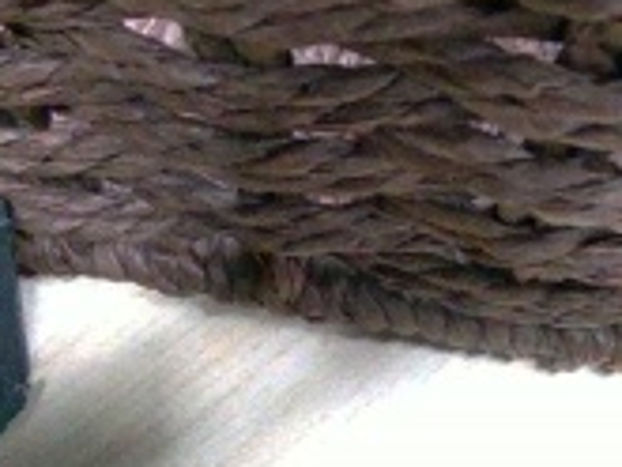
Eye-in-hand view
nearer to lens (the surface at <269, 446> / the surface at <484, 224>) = the surface at <484, 224>
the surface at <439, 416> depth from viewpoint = 0.10 metres
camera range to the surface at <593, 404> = 0.10 metres
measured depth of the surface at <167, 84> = 0.06 metres
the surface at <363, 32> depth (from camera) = 0.05 metres
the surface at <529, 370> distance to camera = 0.10 metres
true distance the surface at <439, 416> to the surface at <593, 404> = 0.02 metres
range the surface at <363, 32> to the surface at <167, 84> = 0.02 metres
